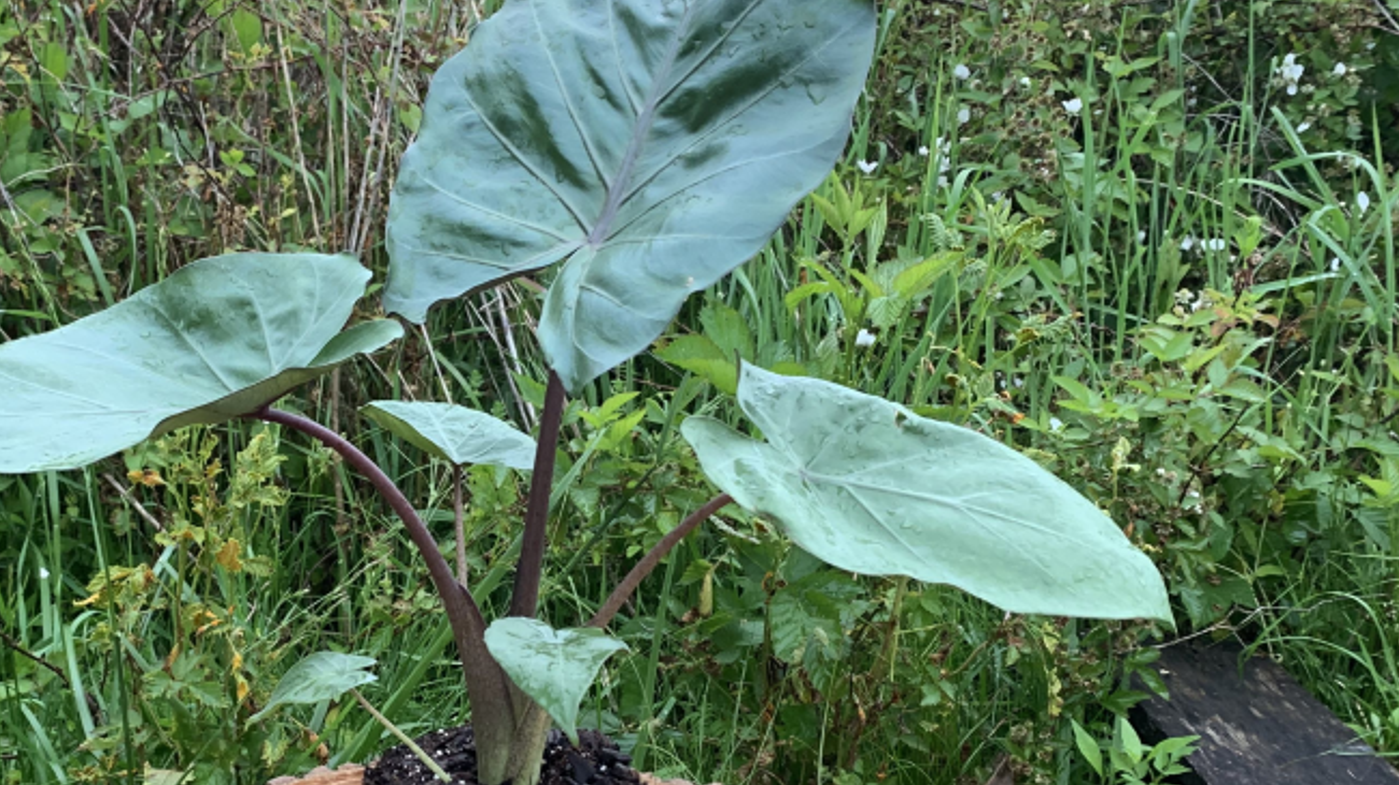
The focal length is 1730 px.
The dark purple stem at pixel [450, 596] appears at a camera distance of 72.9 cm.
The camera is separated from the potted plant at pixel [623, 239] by 66.9 cm.
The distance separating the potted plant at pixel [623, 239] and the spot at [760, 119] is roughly 7.4 cm.
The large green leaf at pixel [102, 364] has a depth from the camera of 69.1 cm.
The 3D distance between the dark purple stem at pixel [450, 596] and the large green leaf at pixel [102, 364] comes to 17.2 cm.
